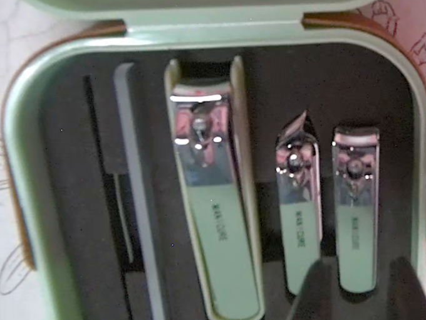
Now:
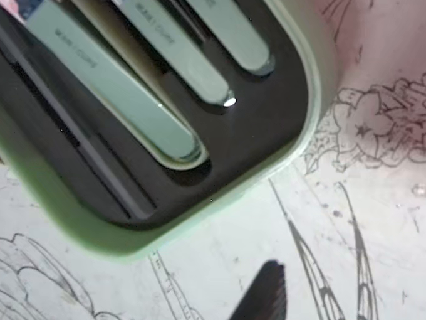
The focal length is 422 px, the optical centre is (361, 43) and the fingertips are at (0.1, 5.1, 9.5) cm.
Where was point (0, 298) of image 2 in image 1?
out of view
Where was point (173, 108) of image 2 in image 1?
[260, 288]
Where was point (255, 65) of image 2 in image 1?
[353, 289]
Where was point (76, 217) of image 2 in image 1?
out of view
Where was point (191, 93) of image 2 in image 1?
[285, 283]
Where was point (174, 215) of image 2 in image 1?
out of view
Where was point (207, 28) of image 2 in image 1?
[334, 251]
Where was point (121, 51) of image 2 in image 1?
[251, 233]
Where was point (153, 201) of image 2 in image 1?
out of view
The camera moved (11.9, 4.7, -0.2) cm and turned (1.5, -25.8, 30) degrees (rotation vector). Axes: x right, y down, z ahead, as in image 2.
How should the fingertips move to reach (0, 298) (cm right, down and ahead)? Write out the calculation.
Match in image 1: out of view, so can't triangulate
Estimated depth ≈ 17.9 cm
Right of the camera ≈ -15.4 cm
Down from the camera ≈ 10.1 cm
From the fingertips = (right, down, depth) − fingertips = (-15.4, 10.1, 17.9) − (0.1, 5.1, 9.5) = (-15.5, 5.0, 8.4) cm
Between the fingers? no
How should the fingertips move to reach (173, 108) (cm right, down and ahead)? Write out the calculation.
Match in image 1: (260, 288)
Lens distortion: small
Corrected for the turn = (260, 288) rotated by (-1.5, 25.8, -30) degrees = (597, 287)
Disparity in x = 597 − 173 = 424 px
Pixels from centre = 597 − 361 = 236 px
Depth = (focal length × move right − pixels from centre × move ahead) ÷ disparity = (422 × 11.9 − 236 × (-0.2)) ÷ 424 = (5021.8 − (-47.2)) ÷ 424 = 5069 ÷ 424 = 12.0 cm
Right of the camera ≈ -5.3 cm
Down from the camera ≈ 1.7 cm
From the fingertips = (right, down, depth) − fingertips = (-5.3, 1.7, 12.0) − (0.1, 5.1, 9.5) = (-5.4, -3.4, 2.5) cm
Between the fingers? no
